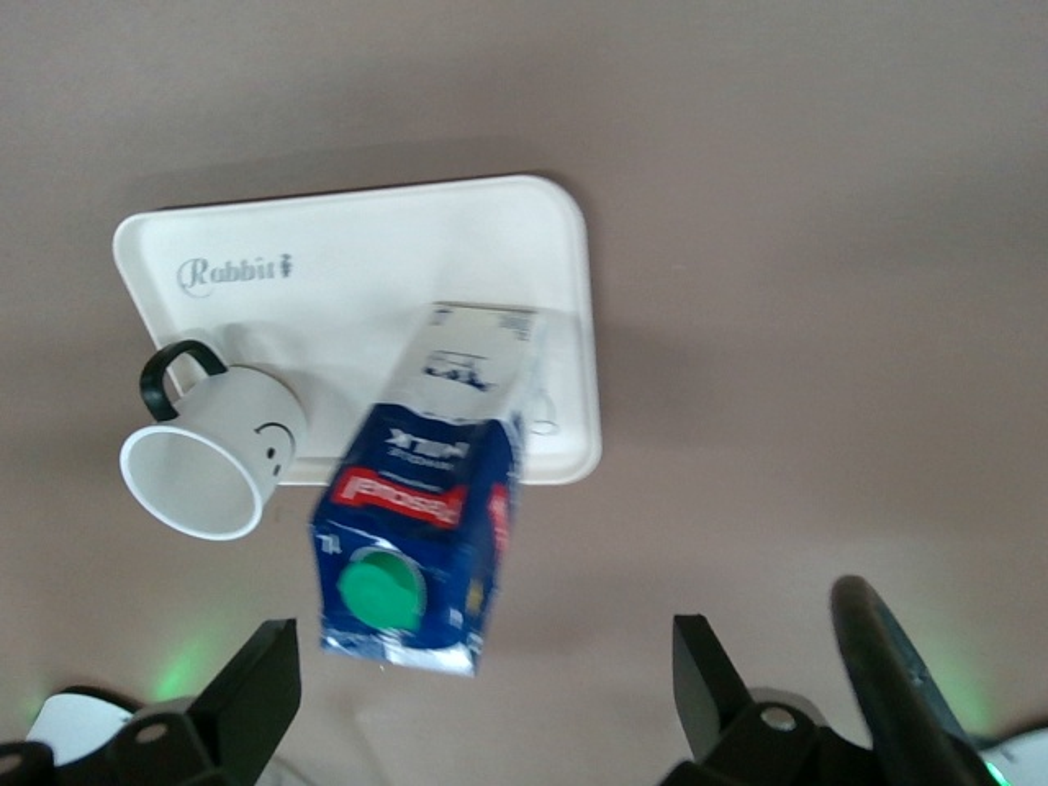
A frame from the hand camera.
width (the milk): 0.085 m
